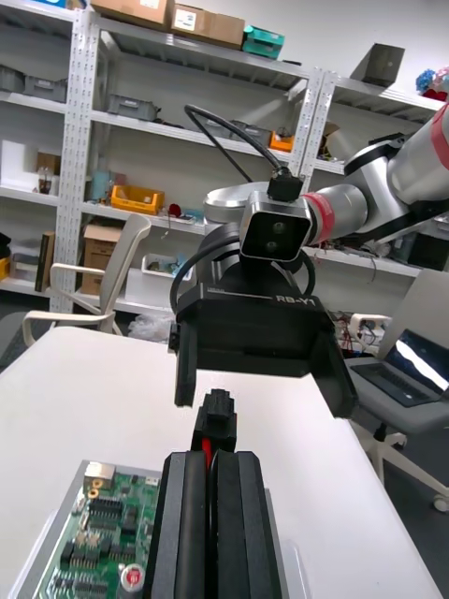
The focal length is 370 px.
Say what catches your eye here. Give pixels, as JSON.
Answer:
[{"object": "plug", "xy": [216, 416]}]

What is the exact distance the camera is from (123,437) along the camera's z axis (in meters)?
0.619

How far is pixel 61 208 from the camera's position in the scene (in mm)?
2417

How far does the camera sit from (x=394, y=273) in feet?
10.088

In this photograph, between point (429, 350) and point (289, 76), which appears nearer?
point (429, 350)

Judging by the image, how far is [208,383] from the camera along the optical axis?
845 millimetres

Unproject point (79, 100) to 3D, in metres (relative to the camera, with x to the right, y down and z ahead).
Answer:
(-0.871, -1.219, 2.241)

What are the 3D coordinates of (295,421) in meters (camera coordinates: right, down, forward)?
(0.155, 0.261, 0.772)

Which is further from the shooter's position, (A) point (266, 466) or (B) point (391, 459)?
(B) point (391, 459)

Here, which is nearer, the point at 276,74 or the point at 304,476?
the point at 304,476

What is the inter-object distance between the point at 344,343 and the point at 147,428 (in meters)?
2.492

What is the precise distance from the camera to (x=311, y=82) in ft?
7.648

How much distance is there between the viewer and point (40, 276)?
2.460m

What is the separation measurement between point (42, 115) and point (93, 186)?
62.8cm

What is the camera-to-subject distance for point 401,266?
9.088ft

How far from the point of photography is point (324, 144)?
8.474ft

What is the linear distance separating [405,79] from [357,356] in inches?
80.94

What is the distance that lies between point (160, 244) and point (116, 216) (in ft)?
1.450
